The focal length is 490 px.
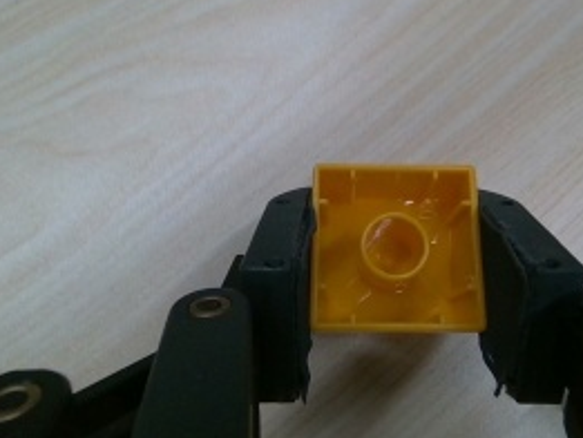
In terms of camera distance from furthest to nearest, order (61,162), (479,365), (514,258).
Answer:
(61,162) → (479,365) → (514,258)

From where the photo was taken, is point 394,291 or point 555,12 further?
point 555,12

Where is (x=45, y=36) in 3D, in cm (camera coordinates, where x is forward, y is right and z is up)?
(14.1, -6.7, 5.1)

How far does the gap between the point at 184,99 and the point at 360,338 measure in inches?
3.04

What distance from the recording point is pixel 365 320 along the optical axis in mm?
89

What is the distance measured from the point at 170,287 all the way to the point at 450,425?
0.233ft

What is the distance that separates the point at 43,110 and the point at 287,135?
64 millimetres

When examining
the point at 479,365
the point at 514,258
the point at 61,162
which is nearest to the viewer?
the point at 514,258

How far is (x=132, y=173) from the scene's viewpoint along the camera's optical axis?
12.8 cm

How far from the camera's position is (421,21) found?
0.135 meters

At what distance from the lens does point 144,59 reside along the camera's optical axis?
5.40 inches

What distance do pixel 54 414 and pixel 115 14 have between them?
11.8 cm

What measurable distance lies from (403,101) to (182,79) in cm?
6.0

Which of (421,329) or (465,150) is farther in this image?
(465,150)

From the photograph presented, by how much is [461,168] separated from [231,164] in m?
0.061

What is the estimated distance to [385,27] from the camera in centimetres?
13.5

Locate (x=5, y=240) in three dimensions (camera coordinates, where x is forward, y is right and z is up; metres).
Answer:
(0.125, -0.068, -0.005)

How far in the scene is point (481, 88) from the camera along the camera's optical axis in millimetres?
128

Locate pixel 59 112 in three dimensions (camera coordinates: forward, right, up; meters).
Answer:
(0.134, -0.060, 0.028)

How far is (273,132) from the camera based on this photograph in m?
0.128

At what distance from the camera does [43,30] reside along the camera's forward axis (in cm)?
14.2

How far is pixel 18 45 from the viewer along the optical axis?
0.141 metres
